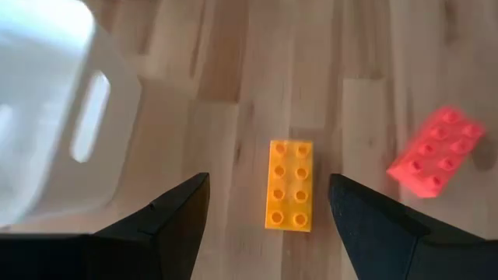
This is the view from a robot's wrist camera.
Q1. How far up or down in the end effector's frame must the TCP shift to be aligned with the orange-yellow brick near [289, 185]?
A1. down: 33 mm

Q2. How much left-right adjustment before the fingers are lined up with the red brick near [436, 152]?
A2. right: 119 mm

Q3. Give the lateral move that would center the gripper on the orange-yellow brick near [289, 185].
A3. right: 17 mm

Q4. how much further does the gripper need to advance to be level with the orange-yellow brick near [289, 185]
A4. 60 mm

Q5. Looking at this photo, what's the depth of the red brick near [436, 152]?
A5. 174 mm

